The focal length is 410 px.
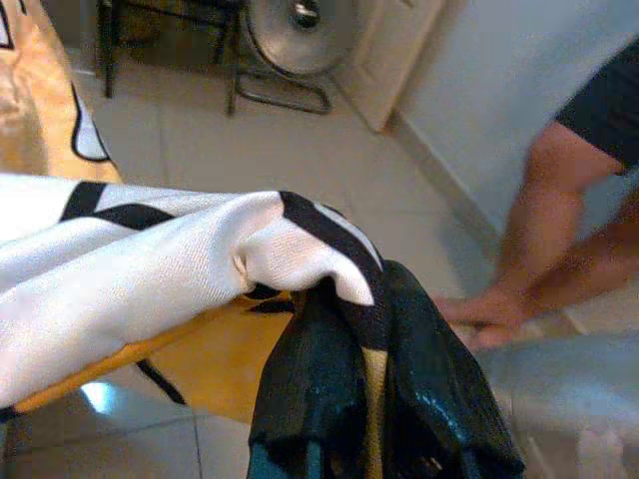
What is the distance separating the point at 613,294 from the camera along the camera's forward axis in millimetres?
943

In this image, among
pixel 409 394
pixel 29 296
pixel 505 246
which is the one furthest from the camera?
pixel 505 246

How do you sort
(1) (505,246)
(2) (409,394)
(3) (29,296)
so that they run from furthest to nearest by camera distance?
(1) (505,246) > (3) (29,296) > (2) (409,394)

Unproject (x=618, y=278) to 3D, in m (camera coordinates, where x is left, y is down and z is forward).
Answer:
(-0.612, 0.080, 0.828)

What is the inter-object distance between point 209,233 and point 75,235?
0.04 metres

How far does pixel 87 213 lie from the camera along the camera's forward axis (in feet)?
0.35

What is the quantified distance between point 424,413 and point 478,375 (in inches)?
0.48

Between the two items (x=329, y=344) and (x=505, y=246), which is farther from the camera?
(x=505, y=246)

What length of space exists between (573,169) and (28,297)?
2.642ft

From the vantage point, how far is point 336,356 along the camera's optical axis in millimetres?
62

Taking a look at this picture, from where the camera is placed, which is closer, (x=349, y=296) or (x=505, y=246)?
(x=349, y=296)

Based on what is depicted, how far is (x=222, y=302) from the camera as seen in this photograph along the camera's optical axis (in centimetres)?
7.3

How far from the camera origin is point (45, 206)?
106 millimetres

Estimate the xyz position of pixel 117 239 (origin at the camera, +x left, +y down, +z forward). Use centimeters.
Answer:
(4.5, 0.0, 8.9)

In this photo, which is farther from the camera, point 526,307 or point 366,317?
point 526,307

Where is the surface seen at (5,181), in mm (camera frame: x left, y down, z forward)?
(88, -16, 112)

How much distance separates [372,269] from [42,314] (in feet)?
0.21

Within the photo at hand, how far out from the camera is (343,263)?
6.9 centimetres

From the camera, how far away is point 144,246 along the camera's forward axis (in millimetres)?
74

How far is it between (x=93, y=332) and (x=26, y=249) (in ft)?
0.10

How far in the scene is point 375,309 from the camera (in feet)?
0.22

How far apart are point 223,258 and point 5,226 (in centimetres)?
6.8

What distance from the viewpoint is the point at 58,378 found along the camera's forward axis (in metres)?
0.08
